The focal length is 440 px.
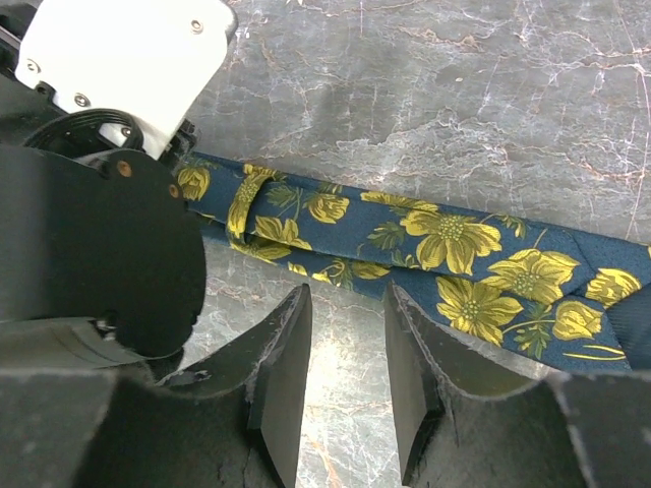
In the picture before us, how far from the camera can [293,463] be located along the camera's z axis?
0.111 meters

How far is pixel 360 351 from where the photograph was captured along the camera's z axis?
0.795 feet

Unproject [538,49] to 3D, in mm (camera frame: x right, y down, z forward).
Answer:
(112, -102, 223)

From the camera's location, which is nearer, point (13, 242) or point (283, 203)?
point (13, 242)

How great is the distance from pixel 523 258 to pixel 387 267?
6.9 centimetres

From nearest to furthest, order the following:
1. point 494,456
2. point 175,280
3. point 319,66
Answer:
1. point 494,456
2. point 175,280
3. point 319,66

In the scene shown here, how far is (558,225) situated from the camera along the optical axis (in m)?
0.210

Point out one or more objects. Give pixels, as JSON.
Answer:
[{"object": "navy tie", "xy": [453, 245]}]

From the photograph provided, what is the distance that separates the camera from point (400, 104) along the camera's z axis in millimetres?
249

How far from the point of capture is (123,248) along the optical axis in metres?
0.106

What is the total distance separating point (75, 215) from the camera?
94 millimetres

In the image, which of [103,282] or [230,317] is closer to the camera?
[103,282]

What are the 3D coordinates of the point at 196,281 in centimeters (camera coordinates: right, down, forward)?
(-3.8, 1.1, 13.3)

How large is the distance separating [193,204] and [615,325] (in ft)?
0.789

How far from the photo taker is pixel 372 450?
0.766ft

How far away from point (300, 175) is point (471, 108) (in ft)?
0.346

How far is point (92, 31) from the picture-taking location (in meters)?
0.149

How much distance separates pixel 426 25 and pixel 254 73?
0.114 meters
